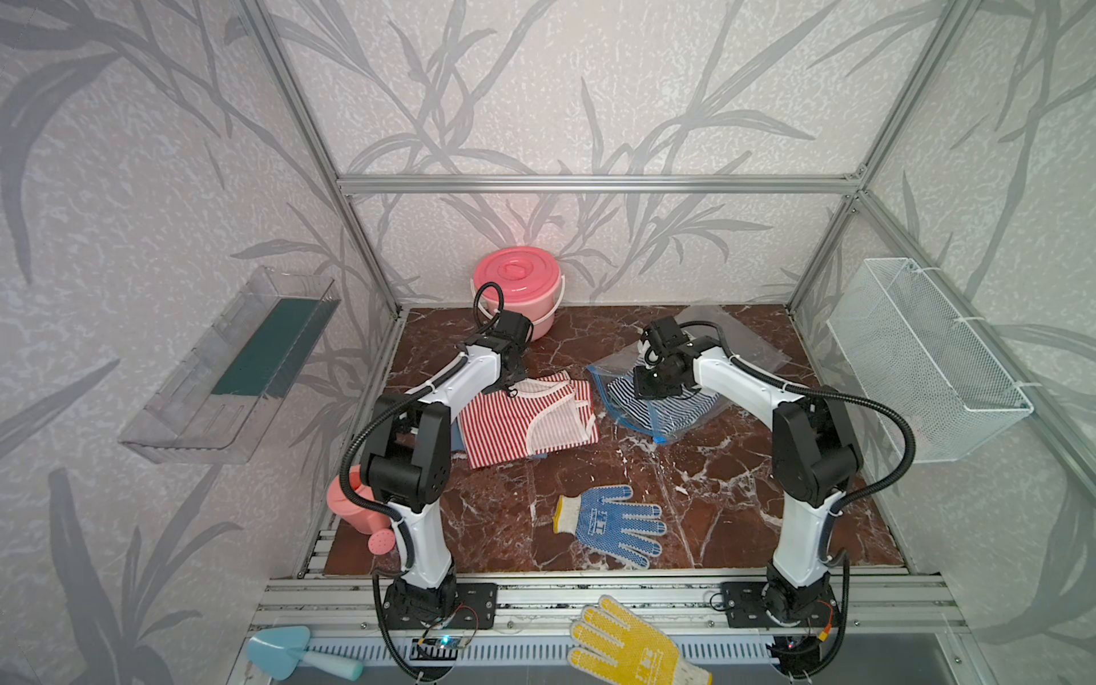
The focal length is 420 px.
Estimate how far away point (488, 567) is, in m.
0.80
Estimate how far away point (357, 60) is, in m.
0.79
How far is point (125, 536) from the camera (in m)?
0.53
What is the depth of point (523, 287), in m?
1.01
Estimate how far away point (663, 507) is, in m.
0.87
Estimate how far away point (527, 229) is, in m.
1.08
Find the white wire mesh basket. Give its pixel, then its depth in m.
(954, 396), 0.615 m
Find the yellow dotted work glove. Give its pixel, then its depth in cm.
(641, 649), 70.6 cm
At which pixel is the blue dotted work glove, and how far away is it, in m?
(601, 519), 0.846 m
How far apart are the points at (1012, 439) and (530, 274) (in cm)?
93.8
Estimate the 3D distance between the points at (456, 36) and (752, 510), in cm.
107.6
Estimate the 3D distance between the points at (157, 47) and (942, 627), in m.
1.52
